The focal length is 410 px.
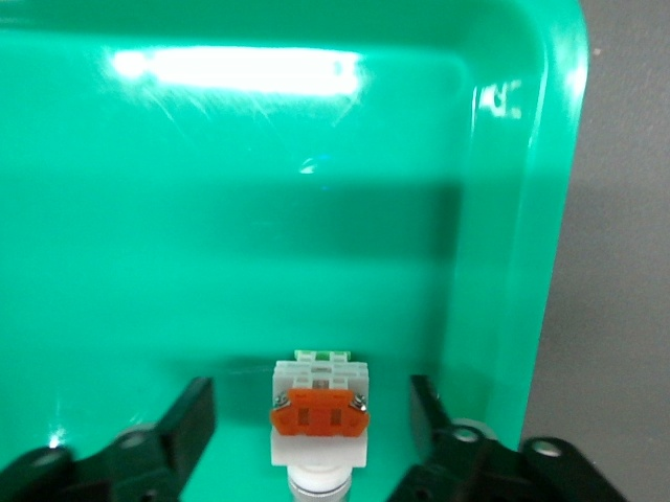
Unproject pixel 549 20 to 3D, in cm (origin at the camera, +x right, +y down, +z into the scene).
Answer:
(5.9, -6.6, 11.3)

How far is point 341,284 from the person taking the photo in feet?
0.55

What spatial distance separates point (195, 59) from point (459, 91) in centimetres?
9.4

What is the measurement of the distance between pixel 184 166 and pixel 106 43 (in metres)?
0.05

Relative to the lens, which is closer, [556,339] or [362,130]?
[362,130]

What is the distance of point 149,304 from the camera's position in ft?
0.55

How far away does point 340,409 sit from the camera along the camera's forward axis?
149mm

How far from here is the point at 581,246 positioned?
16.3 cm

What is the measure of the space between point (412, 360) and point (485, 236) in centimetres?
6.4

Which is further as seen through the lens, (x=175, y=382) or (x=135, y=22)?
(x=175, y=382)

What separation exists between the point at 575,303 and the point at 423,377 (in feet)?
0.25

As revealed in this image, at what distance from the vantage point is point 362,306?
0.554 ft

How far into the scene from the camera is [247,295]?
0.17 meters

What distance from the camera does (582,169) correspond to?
6.07 inches

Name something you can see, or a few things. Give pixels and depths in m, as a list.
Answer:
- green tray (315, 209): 0.157 m

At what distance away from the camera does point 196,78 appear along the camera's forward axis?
14.3cm

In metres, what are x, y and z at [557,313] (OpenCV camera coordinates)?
(0.093, 0.025, 0.171)
